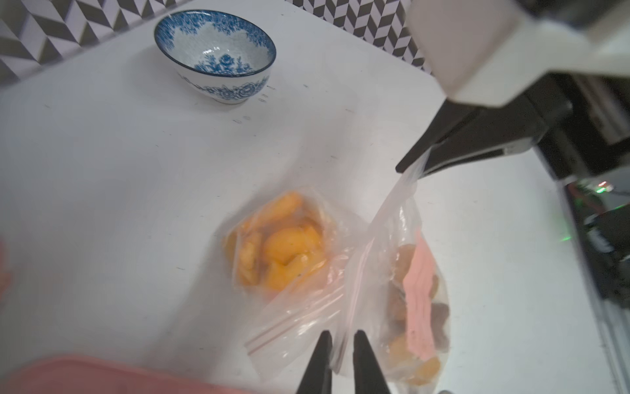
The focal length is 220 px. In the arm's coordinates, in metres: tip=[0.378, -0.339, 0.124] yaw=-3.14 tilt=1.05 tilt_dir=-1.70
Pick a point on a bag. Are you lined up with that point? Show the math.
Bag: at (289, 248)
Where the gripper would land if lowered straight down: (302, 343)
Offset right in the image: about -0.018 m
Offset up in the image: about 0.062 m
Image right, in the arm's axes = (cos(yaw), sin(yaw)) = (cos(-3.14), sin(-3.14)) = (-1.000, -0.002)
Image up, in the arm's axes = (-sin(yaw), cos(yaw)) = (0.002, -1.000)
Move = offset right * image right + offset up * image up = -0.018 * (-1.000, -0.002) + 0.062 * (0.002, -1.000) = (0.018, -0.062) m
Goal = tip + move = (0.378, -0.339) + (0.018, -0.062) = (0.396, -0.401) m
Distance to move = sqrt(0.018^2 + (-0.062)^2) = 0.065 m
Lined up (within 0.02 m)? 0.065 >= 0.02, so no
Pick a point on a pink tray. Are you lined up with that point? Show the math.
Pink tray: at (69, 374)
Where the gripper would land if lowered straight down: (302, 343)
Offset right in the image: about -0.146 m
Offset up in the image: about -0.016 m
Image right, in the arm's axes = (cos(yaw), sin(yaw)) = (cos(-3.14), sin(-3.14)) = (-1.000, -0.002)
Image up, in the arm's axes = (-sin(yaw), cos(yaw)) = (0.002, -1.000)
Move = offset right * image right + offset up * image up = -0.146 * (-1.000, -0.002) + (-0.016) * (0.002, -1.000) = (0.146, 0.016) m
Goal = tip + move = (0.378, -0.339) + (0.146, 0.016) = (0.524, -0.323) m
Distance to move = sqrt(0.146^2 + 0.016^2) = 0.147 m
Lined up (within 0.02 m)? 0.147 >= 0.02, so no
